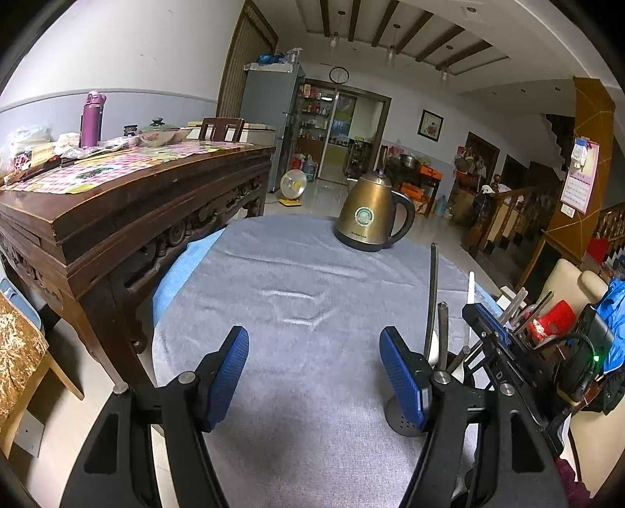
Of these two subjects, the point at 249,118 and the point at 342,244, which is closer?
the point at 342,244

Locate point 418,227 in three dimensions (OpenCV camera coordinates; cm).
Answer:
(154.2, -58.6, 318.9)

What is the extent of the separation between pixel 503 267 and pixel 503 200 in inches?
36.43

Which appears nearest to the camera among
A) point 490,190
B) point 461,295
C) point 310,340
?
point 310,340

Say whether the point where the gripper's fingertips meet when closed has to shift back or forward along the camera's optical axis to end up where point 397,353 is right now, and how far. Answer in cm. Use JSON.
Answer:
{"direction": "back", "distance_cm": 3.0}

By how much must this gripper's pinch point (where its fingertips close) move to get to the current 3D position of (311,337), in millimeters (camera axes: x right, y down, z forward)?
(-1, 73, 232)

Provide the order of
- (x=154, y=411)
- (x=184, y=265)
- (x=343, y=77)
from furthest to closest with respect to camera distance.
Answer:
(x=343, y=77) > (x=184, y=265) > (x=154, y=411)

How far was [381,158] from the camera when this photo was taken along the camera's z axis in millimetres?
4139

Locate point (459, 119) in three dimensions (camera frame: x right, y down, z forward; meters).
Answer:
(3.000, -3.036, 3.498)

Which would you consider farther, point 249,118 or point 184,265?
point 249,118

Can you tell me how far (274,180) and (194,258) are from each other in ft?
8.931

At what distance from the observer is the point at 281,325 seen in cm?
37.2

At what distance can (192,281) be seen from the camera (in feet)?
1.315

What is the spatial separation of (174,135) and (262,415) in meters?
0.908

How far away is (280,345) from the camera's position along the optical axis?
0.338 m

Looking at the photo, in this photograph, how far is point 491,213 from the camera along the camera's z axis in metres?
2.509

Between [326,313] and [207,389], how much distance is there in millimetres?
354

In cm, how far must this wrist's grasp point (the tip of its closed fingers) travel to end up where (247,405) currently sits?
18.9

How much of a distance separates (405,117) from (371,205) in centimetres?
445.5

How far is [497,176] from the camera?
7.659 ft

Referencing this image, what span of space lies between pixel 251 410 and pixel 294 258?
37.0 centimetres

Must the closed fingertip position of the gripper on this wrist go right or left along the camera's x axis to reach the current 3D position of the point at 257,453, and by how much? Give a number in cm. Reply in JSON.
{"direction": "left", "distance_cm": 5.9}

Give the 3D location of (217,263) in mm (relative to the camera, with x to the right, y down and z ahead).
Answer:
(-194, -9, 468)

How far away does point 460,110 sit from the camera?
337.9 cm

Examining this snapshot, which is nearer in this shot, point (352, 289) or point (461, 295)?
point (352, 289)

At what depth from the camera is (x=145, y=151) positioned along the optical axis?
484 millimetres

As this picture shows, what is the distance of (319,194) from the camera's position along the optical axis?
3.492 m
